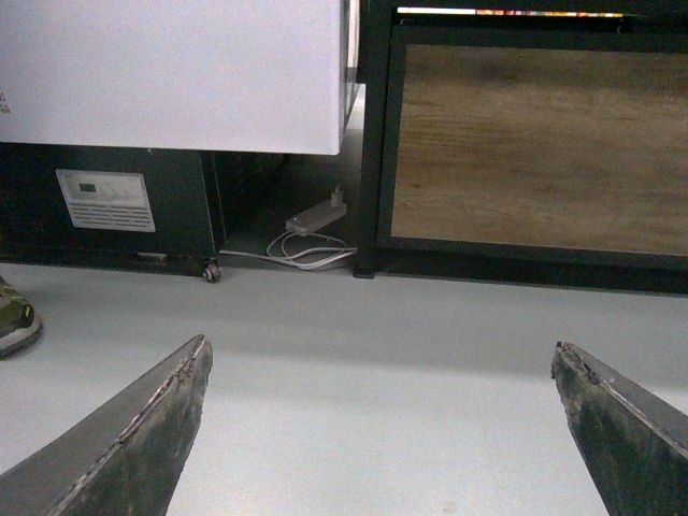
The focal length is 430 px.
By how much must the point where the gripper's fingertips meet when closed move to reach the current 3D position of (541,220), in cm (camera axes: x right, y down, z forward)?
(45.2, -11.8, 89.2)

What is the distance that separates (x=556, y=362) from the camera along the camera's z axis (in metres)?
0.100

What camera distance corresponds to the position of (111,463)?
6.4 centimetres

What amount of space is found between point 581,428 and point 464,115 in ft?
2.901

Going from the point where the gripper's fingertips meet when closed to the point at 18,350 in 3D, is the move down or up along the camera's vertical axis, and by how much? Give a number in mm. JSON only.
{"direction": "down", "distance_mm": 158}

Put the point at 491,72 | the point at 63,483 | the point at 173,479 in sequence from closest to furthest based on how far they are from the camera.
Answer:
the point at 63,483, the point at 173,479, the point at 491,72

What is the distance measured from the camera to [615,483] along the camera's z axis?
81 millimetres

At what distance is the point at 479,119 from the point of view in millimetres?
882

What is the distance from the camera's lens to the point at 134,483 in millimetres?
71

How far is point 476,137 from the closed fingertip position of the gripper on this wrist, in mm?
891

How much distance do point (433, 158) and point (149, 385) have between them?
0.920m

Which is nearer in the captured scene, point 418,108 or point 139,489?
point 139,489

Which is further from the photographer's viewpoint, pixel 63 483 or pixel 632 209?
pixel 632 209

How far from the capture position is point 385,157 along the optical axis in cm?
92.7

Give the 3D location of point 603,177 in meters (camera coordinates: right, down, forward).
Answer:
(0.568, -0.184, 0.928)

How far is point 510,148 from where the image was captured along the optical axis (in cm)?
90.8

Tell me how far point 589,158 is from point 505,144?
183 millimetres

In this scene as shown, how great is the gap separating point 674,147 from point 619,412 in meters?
1.062

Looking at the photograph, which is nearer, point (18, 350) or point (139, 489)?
point (139, 489)

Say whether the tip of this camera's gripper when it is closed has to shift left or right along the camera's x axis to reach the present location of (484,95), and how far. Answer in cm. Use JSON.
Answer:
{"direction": "right", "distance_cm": 27.4}

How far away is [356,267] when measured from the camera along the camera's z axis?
108.0 centimetres

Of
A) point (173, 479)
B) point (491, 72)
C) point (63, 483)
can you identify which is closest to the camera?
point (63, 483)

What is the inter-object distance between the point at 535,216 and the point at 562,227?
0.239ft

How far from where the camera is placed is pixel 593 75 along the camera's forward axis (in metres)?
0.822

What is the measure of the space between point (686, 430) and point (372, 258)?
99.3cm

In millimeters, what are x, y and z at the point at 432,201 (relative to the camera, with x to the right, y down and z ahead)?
(205, -140, 985)

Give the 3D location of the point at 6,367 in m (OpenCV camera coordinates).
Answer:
(-0.653, 0.203, 0.823)
